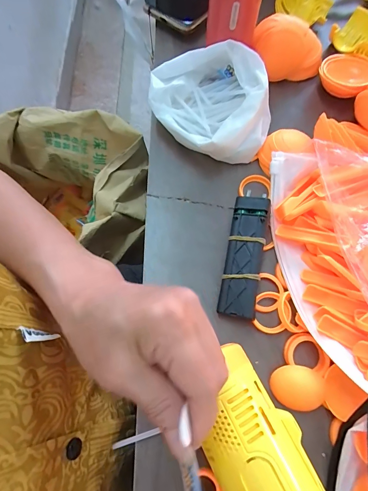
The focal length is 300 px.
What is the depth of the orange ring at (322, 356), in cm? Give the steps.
Opposite edges: (284, 345), (330, 361)
True span ≈ 4.0 cm
Apparent span = √((330 - 284)² + (361 - 345)²) = 49 px
Depth = focal length · true span / apparent span = 300 · 4.0 / 49 = 24.5 cm
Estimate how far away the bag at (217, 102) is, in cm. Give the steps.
Opposite edges: (228, 40), (228, 163)
True span ≈ 12.6 cm
Apparent span = 163 - 40 = 123 px
Depth = focal length · true span / apparent span = 300 · 12.6 / 123 = 30.7 cm
